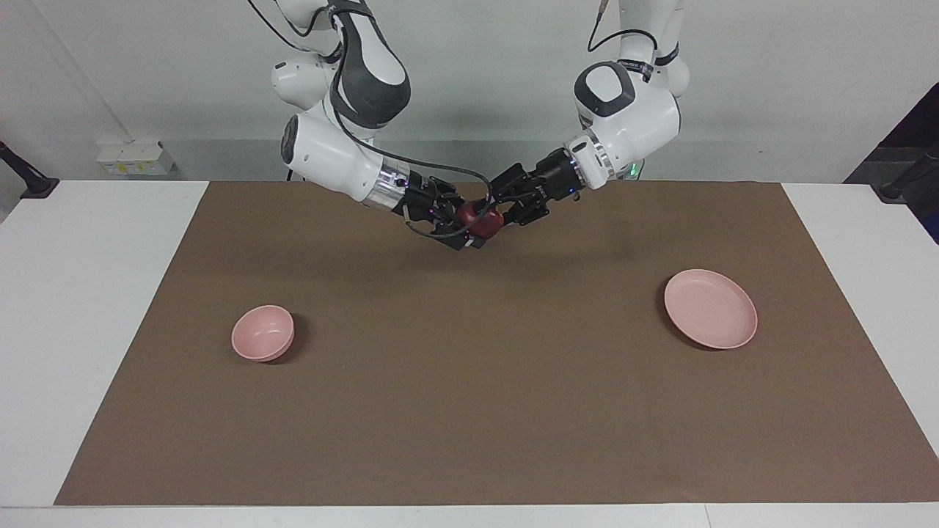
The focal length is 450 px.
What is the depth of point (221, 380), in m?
0.901
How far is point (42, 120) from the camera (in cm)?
177.9
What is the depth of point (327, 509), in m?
0.773
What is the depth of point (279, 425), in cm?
84.9
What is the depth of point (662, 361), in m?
0.932
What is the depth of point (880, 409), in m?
0.887
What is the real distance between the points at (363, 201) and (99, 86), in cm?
166.9
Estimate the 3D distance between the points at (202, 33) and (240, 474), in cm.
145.9
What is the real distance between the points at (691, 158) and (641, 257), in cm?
119.4
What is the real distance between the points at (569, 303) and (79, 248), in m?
1.176
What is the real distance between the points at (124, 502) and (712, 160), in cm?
229.1
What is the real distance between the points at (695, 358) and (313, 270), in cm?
86.8
